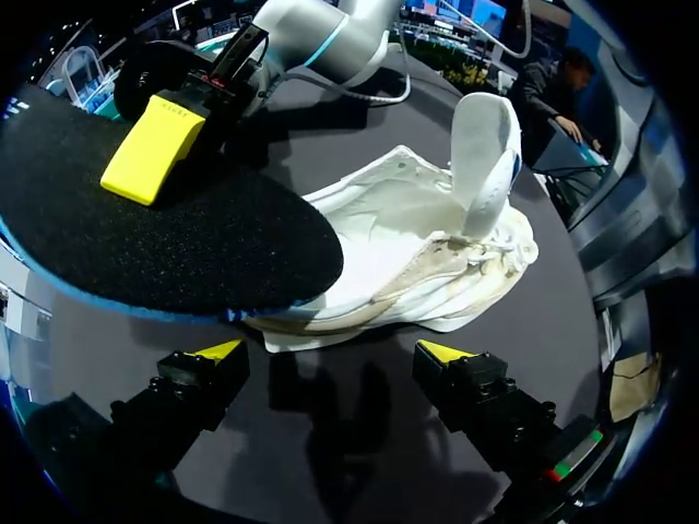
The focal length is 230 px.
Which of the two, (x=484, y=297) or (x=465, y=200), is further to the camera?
(x=484, y=297)

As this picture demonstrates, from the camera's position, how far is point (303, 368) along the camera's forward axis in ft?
0.58

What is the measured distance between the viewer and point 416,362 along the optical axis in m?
0.11

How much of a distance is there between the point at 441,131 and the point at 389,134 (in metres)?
0.11

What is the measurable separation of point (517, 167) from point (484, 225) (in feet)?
0.11

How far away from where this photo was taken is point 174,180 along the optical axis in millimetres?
61

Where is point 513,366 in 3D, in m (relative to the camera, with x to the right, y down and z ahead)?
(0.177, 0.108, 0.172)

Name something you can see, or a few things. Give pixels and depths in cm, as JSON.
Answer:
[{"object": "tongue", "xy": [485, 164], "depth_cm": 9.9}]

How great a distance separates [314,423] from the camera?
155 mm

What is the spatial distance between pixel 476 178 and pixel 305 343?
167 millimetres

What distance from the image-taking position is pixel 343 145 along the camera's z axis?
11.43 inches

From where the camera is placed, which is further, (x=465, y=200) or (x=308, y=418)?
(x=308, y=418)

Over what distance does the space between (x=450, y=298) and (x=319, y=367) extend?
4.57 inches

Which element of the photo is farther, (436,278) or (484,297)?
(484,297)

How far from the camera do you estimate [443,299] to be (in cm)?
14.0

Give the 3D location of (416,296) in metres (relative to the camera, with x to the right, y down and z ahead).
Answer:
(0.040, 0.019, 0.119)

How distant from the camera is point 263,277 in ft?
0.22

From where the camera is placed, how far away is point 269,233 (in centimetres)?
7.9
